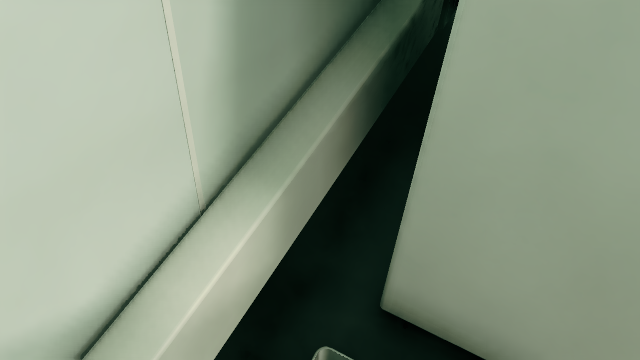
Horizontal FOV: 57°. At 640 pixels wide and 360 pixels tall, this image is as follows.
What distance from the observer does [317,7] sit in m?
0.542

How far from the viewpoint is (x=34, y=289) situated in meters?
0.335

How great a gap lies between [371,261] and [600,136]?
1.222 ft

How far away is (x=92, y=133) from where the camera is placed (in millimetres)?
326

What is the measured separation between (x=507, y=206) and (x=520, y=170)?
0.133 feet

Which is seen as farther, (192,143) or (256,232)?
(256,232)

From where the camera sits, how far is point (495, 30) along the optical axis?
35.2 cm

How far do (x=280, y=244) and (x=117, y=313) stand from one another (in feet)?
0.562

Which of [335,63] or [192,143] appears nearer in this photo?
[192,143]

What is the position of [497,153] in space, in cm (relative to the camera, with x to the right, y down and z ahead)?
(12.5, -1.9, 41.7)

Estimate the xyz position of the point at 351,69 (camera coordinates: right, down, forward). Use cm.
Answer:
(3.2, -11.3, 60.5)

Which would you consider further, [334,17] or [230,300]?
[334,17]

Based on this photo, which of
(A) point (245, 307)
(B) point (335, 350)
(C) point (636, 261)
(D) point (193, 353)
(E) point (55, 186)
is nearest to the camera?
(E) point (55, 186)

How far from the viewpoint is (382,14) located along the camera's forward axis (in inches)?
26.33

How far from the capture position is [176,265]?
449mm

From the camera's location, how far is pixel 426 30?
0.768 meters

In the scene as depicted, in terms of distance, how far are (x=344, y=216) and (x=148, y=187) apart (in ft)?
1.219

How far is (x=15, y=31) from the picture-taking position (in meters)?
0.254

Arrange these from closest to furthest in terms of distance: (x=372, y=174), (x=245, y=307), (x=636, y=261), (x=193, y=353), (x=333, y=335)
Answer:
(x=636, y=261) → (x=193, y=353) → (x=245, y=307) → (x=333, y=335) → (x=372, y=174)

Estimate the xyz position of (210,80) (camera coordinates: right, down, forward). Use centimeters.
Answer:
(-7.8, -7.1, 42.0)

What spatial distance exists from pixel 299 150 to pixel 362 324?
8.99 inches

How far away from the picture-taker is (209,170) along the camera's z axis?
0.475 metres

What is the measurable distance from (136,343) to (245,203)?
0.459 ft
